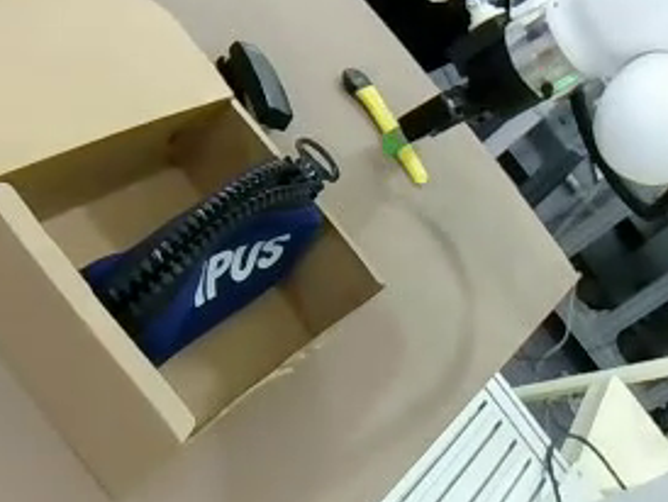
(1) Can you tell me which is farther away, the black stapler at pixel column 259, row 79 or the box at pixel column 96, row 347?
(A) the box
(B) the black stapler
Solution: (B)
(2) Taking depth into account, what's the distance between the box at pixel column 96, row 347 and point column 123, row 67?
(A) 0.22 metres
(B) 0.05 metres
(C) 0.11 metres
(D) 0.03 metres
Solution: (A)
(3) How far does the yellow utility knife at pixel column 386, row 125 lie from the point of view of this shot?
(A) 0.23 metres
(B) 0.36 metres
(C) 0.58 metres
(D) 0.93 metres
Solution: (D)
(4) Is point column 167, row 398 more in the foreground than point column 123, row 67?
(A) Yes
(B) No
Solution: (A)
